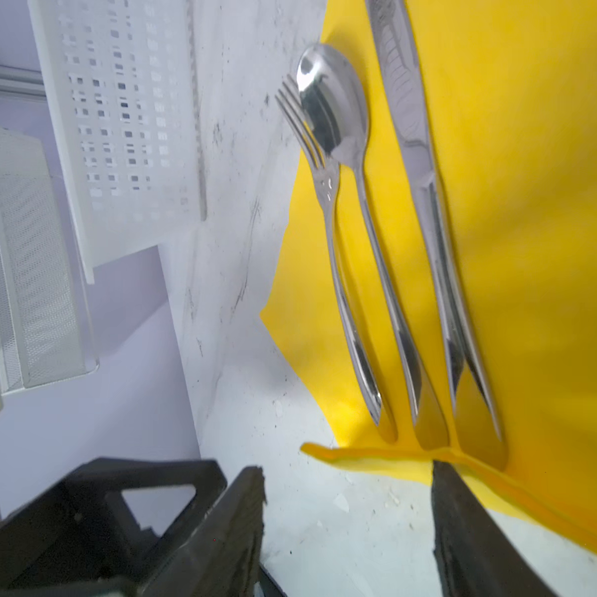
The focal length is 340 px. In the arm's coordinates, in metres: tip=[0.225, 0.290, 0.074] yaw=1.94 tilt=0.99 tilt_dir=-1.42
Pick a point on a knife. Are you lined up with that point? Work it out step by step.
Knife: at (473, 403)
Going straight down, the gripper lands at: (457, 412)
Gap right in the picture ~ 0.006 m
Gap up in the picture ~ 0.007 m
Picture right, in the arm's axes = (cos(yaw), sin(yaw)) = (cos(1.94), sin(1.94)) = (-0.361, 0.933)
Picture up, in the arm's axes = (-sin(yaw), cos(yaw)) = (-0.933, -0.361)
Move = gap right * picture right + gap up * picture up = 0.006 * (-0.361, 0.933) + 0.007 * (-0.933, -0.361) = (-0.009, 0.003) m
Target = tip + move = (0.225, 0.290) + (-0.009, 0.003) = (0.216, 0.293) m
Distance to move = sqrt((-0.009)**2 + 0.003**2) = 0.009 m
Lined up (within 0.02 m)? 0.009 < 0.02, so yes
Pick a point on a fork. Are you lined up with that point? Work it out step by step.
Fork: at (327, 172)
Going straight down, the gripper lands at: (457, 412)
Gap right in the picture ~ -0.086 m
Gap up in the picture ~ 0.080 m
Picture right, in the arm's axes = (cos(yaw), sin(yaw)) = (cos(1.94), sin(1.94)) = (-0.361, 0.933)
Picture up, in the arm's axes = (-sin(yaw), cos(yaw)) = (-0.933, -0.361)
Move = gap right * picture right + gap up * picture up = -0.086 * (-0.361, 0.933) + 0.080 * (-0.933, -0.361) = (-0.044, -0.109) m
Target = tip + move = (0.225, 0.290) + (-0.044, -0.109) = (0.181, 0.181) m
Distance to move = sqrt((-0.044)**2 + (-0.109)**2) = 0.118 m
Lined up (within 0.02 m)? 0.118 >= 0.02, so no
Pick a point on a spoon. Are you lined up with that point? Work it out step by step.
Spoon: at (327, 79)
Going straight down, the gripper lands at: (457, 412)
Gap right in the picture ~ -0.064 m
Gap up in the picture ~ 0.113 m
Picture right, in the arm's axes = (cos(yaw), sin(yaw)) = (cos(1.94), sin(1.94)) = (-0.361, 0.933)
Picture up, in the arm's axes = (-sin(yaw), cos(yaw)) = (-0.933, -0.361)
Move = gap right * picture right + gap up * picture up = -0.064 * (-0.361, 0.933) + 0.113 * (-0.933, -0.361) = (-0.082, -0.101) m
Target = tip + move = (0.225, 0.290) + (-0.082, -0.101) = (0.143, 0.189) m
Distance to move = sqrt((-0.082)**2 + (-0.101)**2) = 0.130 m
Lined up (within 0.02 m)? 0.130 >= 0.02, so no
